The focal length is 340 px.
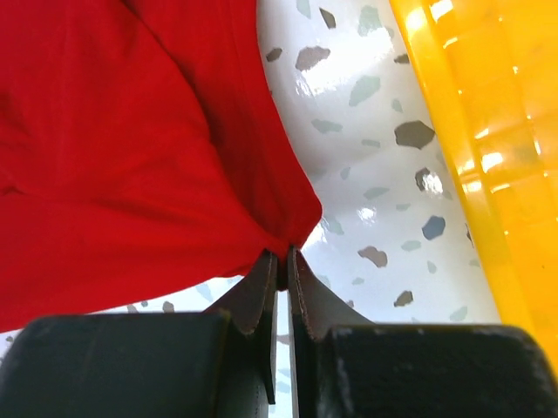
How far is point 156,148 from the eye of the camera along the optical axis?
22.0 cm

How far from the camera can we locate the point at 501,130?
18.0 cm

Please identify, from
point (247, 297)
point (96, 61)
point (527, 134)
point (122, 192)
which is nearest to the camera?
point (247, 297)

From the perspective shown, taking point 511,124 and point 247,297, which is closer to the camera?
point 247,297

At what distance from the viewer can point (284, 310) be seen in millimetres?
258

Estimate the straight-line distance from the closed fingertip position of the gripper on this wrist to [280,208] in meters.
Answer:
0.059

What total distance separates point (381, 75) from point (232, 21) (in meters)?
0.091

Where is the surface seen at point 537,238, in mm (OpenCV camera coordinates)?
(142, 13, 191)

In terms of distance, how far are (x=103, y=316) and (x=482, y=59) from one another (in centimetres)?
20.3

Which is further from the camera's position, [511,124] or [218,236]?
[218,236]

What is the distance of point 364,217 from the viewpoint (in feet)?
0.713

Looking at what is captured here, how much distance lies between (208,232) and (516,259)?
7.35 inches

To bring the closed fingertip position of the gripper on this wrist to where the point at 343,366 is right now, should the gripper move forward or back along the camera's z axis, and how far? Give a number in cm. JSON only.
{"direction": "back", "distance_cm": 11.4}

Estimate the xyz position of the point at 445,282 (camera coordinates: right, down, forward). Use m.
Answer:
(0.101, 0.043, 0.216)

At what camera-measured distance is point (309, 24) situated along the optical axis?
19.1 cm

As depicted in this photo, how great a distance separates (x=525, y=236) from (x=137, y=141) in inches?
9.52

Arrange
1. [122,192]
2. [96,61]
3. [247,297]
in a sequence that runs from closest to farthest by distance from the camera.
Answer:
1. [247,297]
2. [96,61]
3. [122,192]

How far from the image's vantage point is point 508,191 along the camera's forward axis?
18.8cm

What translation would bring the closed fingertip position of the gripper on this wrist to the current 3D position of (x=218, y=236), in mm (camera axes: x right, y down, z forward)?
(-42, -4, 73)

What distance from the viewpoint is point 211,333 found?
3.7 cm

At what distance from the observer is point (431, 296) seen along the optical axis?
0.725 ft

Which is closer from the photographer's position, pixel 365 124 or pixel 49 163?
pixel 365 124

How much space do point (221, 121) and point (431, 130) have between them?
12.3 cm

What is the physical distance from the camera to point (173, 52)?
0.675 feet

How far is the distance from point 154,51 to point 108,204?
4.28 inches

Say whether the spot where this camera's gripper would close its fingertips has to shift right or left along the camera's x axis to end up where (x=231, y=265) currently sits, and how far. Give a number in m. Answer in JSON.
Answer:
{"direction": "left", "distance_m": 0.035}

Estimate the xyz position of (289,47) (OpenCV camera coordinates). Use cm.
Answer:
(0.2, -9.7, 19.8)
